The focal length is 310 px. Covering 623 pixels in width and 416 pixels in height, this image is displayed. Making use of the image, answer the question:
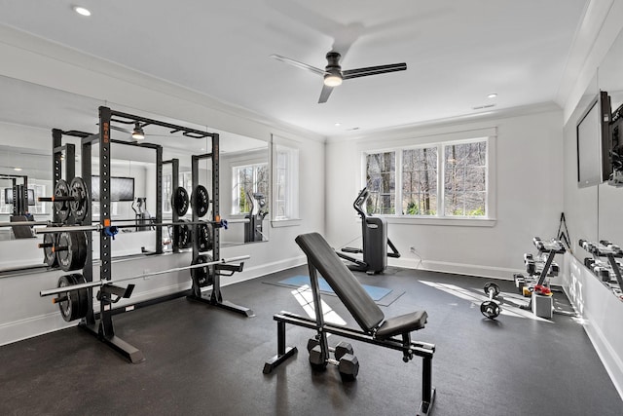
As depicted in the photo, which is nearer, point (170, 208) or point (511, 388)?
point (511, 388)

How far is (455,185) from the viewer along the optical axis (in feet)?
18.0

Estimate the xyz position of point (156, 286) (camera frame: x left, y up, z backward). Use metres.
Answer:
(1.90, -0.96, -3.83)

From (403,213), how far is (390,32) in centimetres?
382

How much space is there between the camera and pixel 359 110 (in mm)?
4812

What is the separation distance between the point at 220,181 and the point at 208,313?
6.60ft

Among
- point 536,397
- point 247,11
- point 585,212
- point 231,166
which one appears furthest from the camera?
point 231,166

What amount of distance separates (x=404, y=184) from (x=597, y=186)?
337 centimetres

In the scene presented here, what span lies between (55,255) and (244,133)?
9.50ft

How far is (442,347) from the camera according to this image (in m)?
2.61

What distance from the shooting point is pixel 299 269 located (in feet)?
18.8

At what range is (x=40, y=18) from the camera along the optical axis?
2.44 meters

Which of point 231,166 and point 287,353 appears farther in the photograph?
point 231,166

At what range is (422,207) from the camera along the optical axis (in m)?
5.78

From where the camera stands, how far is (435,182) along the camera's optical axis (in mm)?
5660

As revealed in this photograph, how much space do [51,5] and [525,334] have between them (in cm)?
469

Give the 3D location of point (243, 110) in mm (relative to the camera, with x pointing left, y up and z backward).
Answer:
(1032, 1485, -4781)

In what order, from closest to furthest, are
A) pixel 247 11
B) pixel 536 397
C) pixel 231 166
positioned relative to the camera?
pixel 536 397
pixel 247 11
pixel 231 166

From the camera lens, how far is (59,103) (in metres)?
2.97

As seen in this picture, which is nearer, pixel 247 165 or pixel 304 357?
pixel 304 357

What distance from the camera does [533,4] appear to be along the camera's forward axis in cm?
230

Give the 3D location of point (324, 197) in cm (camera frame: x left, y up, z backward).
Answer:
(-29, 23, -686)

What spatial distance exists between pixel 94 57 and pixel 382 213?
5.00 m
